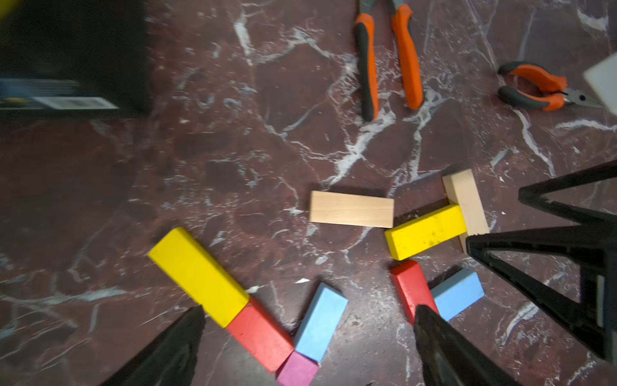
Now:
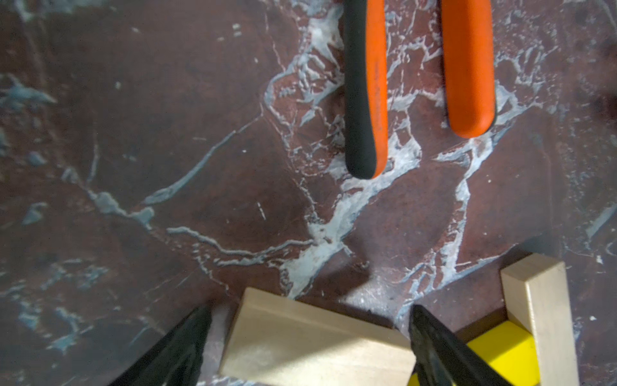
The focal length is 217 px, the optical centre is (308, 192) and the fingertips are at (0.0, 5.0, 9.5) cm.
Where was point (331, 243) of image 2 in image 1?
[356, 154]
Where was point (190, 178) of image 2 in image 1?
[300, 122]
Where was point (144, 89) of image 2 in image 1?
[285, 88]
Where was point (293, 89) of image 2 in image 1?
[339, 89]
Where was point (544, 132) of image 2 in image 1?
[457, 110]
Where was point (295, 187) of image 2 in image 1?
[340, 128]
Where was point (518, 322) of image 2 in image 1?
[453, 202]
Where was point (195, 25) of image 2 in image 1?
[303, 66]
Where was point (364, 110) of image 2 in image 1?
[368, 95]
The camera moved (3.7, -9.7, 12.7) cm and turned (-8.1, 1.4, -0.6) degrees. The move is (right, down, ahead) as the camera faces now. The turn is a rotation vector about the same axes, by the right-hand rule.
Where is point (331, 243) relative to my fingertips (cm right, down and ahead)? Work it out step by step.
Same point in image 1: (356, 154)
Lens distortion: small
Corrected for the turn = (356, 154) rotated by (8.1, -1.4, 0.6) degrees = (353, 122)
Disparity in y = 122 - 243 = -121 px
Pixels from centre = 122 - 192 = -70 px
Depth = (focal length × move down - pixels from centre × move ahead) / disparity = (217 × (-9.7) - (-70) × 12.7) / (-121) = (-2104.9 - (-889)) / (-121) = -1215.9 / (-121) = 10.0 cm
Right of the camera ≈ 1.1 cm
Down from the camera ≈ 2.2 cm
Offset = (right, down, depth) - fingertips = (1.1, 2.2, 10.0) - (0.0, 5.0, 9.5) = (1.1, -2.8, 0.5) cm
Between the fingers? no
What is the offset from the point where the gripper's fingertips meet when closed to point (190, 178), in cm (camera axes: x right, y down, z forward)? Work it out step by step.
Same point in image 1: (300, 122)
Lens distortion: small
Corrected for the turn = (300, 122) rotated by (8.1, -1.4, 0.6) degrees = (295, 86)
Disparity in x = 295 - 190 = 105 px
Pixels from centre = 295 - 308 = -13 px
Depth = (focal length × move right - pixels from centre × move ahead) / disparity = (217 × 3.7 - (-13) × 12.7) / 105 = (802.9 - (-165.1)) / 105 = 968 / 105 = 9.2 cm
Right of the camera = (x - centre x) × depth / focal length = (190 - 308) × 9.2 / 217 = -5.0 cm
Down from the camera = (y - centre y) × depth / focal length = (178 - 192) × 9.2 / 217 = -0.6 cm
Offset = (right, down, depth) - fingertips = (-5.0, -0.6, 9.2) - (0.0, 5.0, 9.5) = (-5.0, -5.6, -0.3) cm
Between the fingers? no
